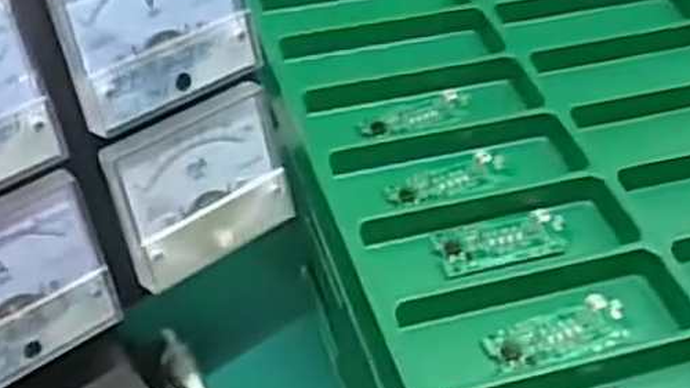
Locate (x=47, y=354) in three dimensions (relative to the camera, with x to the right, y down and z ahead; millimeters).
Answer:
(-98, 52, 302)

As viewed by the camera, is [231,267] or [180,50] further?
[231,267]

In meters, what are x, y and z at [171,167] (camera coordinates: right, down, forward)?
(-0.061, -0.009, 0.321)

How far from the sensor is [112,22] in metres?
0.289

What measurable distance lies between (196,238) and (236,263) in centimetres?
9.7

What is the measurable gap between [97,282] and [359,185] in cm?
13.8

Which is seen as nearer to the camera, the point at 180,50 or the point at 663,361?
the point at 180,50

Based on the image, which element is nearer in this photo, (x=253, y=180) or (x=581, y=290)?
(x=253, y=180)

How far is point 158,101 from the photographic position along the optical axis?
0.986 ft

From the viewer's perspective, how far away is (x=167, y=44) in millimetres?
301

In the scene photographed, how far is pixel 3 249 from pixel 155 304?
0.403ft

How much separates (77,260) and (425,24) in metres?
0.247

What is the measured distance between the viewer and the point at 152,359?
394mm

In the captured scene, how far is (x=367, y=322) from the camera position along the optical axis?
0.355m

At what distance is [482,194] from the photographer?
1.319ft

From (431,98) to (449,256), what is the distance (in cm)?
9.8

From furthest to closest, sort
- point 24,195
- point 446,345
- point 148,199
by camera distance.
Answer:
point 446,345 > point 148,199 > point 24,195

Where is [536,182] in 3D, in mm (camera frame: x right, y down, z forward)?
(83, -5, 406)

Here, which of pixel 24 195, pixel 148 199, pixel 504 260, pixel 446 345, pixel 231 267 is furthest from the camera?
pixel 231 267

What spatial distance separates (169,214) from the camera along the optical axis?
0.325 m

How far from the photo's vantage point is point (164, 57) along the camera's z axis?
0.982 ft

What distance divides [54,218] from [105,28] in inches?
2.54

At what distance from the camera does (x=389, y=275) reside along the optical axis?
1.192 ft
